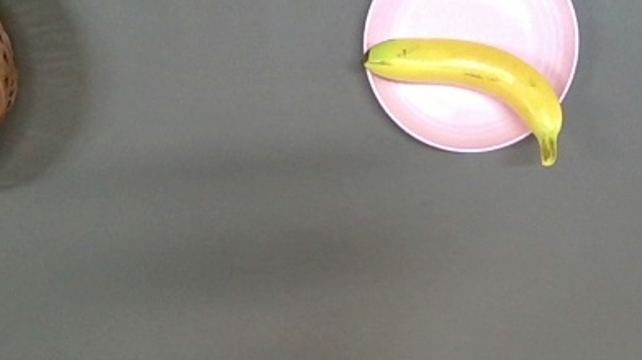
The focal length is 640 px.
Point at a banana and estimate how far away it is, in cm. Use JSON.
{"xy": [479, 69], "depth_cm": 56.9}
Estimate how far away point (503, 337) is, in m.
0.664
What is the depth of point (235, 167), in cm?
62.8
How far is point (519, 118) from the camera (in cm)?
60.3
